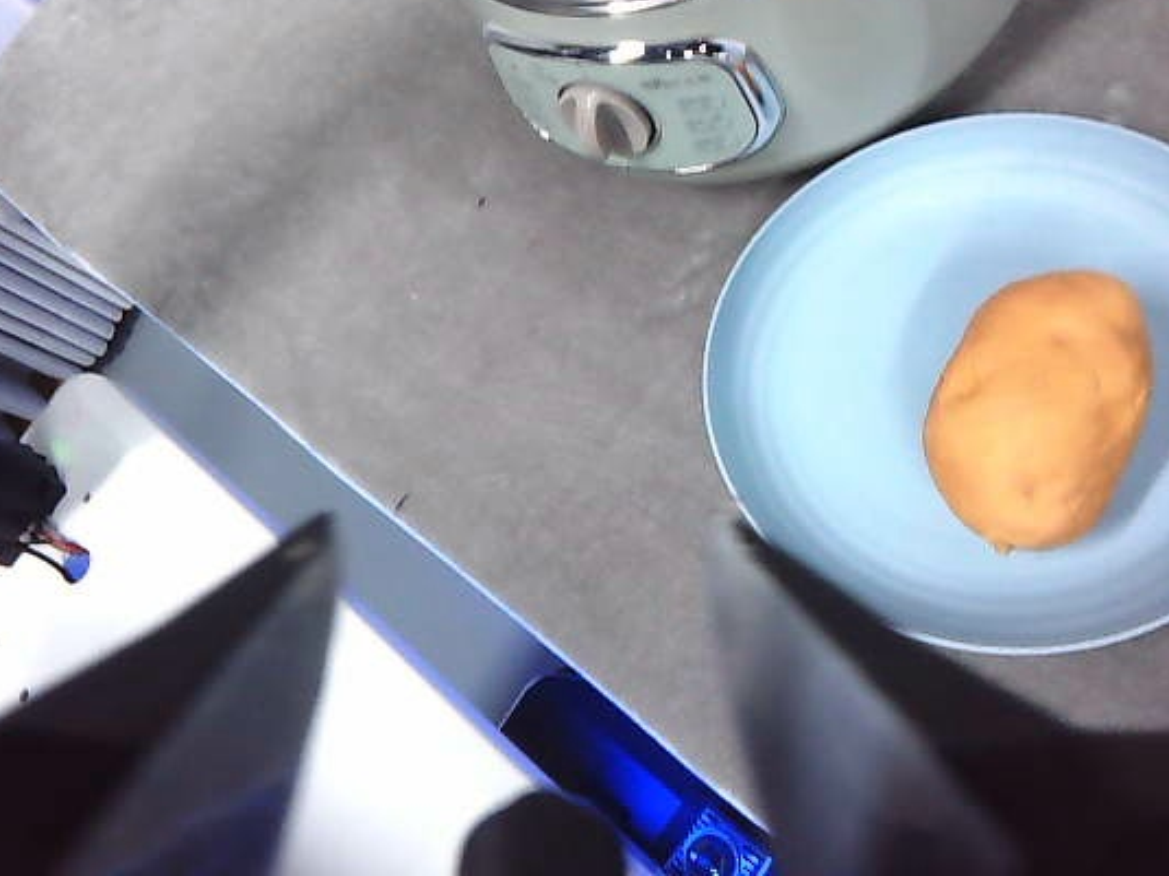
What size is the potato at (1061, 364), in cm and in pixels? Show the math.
Real size ≈ 9.3 cm
Edges: (977, 533), (1107, 273)
Apparent size = √((1107 − 977)² + (533 − 273)²) = 291 px
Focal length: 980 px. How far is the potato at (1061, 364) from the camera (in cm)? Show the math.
Depth = focal length × real size ÷ apparent size = 980 × 9.3 ÷ 291 = 31.3 cm
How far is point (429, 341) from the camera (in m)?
0.489
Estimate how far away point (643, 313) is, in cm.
44.5
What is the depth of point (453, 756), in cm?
40.9
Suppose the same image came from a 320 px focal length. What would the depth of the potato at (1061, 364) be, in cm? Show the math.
Depth = focal length × real size ÷ apparent size = 320 × 9.3 ÷ 291 = 10.2 cm
